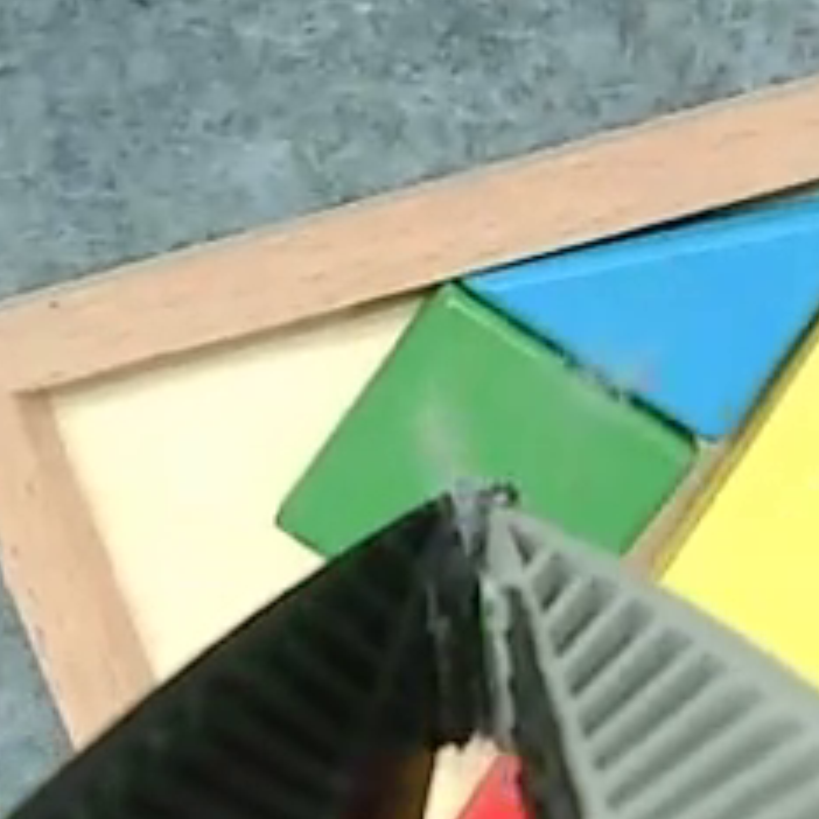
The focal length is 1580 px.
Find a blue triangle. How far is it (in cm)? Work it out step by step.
Pixel: (691, 309)
Edges: (675, 224), (724, 432)
Size in pixels = √((724 − 675)² + (432 − 224)²) = 214 px
Real size ≈ 2.4 cm
Depth = focal length × real size ÷ size in pixels = 1580 × 2.4 ÷ 214 = 17.7 cm
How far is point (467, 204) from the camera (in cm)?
17.1
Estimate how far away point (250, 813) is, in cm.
9.5
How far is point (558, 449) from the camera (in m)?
0.178
